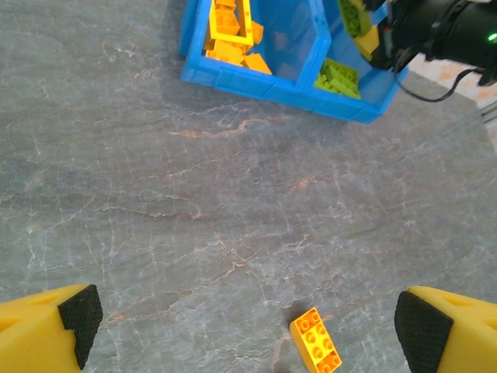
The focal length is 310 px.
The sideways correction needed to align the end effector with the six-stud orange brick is 6.9 cm right.
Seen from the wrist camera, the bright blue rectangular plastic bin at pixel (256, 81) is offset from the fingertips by 0.8 cm right.
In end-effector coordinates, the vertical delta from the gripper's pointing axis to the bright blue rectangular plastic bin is 2.5 cm up.
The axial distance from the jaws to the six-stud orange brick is 13.9 cm.
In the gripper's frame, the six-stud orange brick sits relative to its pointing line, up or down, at 21.5 cm down.
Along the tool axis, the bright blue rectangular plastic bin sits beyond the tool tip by 32.5 cm.
